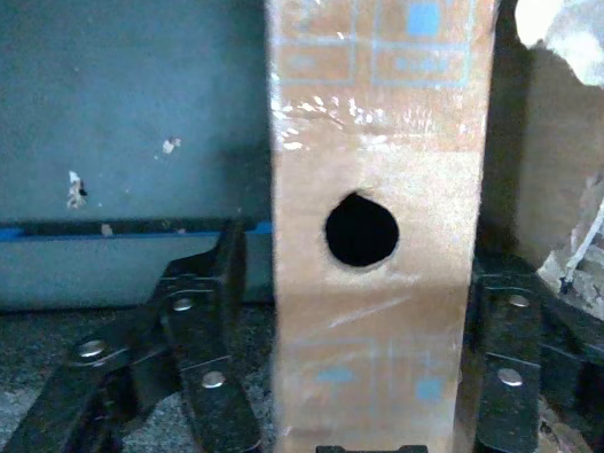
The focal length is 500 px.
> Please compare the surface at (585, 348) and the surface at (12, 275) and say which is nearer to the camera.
surface at (585, 348)
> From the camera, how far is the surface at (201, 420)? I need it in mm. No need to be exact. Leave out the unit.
81
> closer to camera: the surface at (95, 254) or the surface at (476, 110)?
surface at (476, 110)
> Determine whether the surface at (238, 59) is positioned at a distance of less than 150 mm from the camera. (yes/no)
no
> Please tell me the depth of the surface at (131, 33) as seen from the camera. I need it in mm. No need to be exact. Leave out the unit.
249
